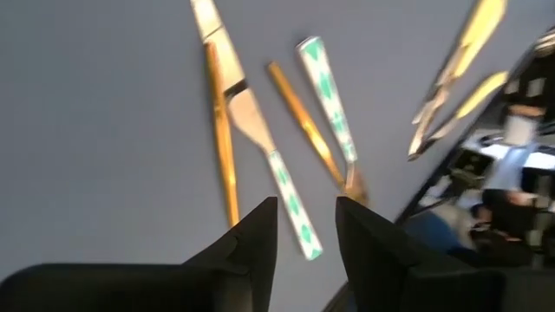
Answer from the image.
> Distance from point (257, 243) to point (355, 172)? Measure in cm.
22.8cm
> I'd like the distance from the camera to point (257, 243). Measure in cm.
6.8cm
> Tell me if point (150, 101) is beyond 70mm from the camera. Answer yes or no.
yes
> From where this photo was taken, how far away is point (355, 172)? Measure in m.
0.281m
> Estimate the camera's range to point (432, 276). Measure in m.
0.050m
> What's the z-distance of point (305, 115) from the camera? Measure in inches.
8.2in
